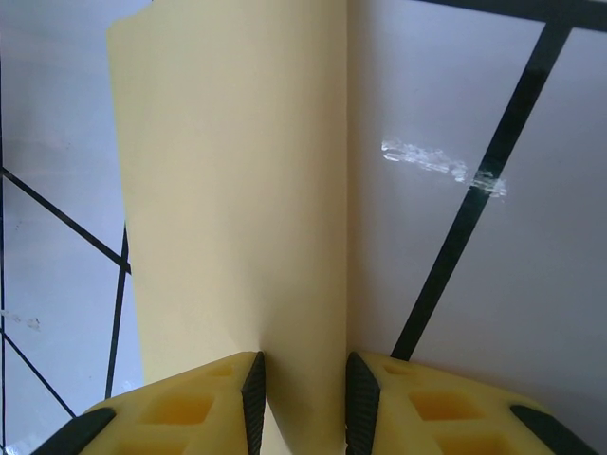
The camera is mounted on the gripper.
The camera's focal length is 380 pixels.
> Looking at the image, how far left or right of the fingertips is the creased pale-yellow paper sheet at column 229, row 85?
Maybe 2.1 centimetres left.
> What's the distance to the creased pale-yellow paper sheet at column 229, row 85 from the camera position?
It's roughly 9.3 centimetres from the lens.
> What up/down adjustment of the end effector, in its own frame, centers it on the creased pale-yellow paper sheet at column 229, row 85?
Target offset 6.3 centimetres up.
